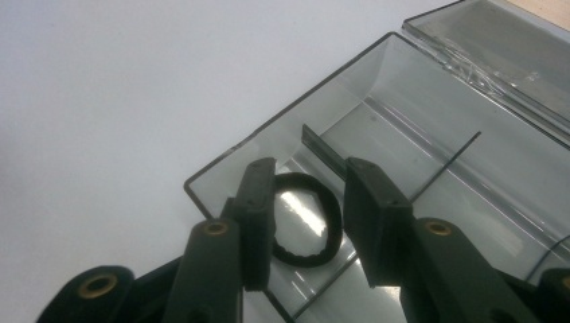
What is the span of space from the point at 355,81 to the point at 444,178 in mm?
69

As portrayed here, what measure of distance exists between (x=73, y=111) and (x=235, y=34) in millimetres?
120

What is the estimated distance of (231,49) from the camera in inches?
8.04

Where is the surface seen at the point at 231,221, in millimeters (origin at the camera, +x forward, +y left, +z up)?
(72, 13, -15)

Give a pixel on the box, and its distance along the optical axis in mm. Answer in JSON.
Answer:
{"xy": [395, 127], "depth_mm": 168}

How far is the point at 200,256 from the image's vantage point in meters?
0.061

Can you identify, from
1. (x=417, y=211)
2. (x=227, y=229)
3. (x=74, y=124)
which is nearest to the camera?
(x=227, y=229)

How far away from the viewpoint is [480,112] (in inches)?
5.43

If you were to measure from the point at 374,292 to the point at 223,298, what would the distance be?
104 mm

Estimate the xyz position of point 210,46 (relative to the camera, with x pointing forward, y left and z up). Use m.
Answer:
(0.206, 0.052, 0.082)

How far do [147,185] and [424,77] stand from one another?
15.8cm

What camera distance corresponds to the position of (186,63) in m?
0.200

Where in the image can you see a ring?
(304, 220)

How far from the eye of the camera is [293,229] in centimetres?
14.7

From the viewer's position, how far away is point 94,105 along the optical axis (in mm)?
188

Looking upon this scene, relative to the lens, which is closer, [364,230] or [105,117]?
[364,230]

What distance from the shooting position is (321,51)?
19.9 centimetres

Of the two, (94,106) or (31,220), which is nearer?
(31,220)

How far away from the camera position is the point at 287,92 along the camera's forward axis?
186 mm
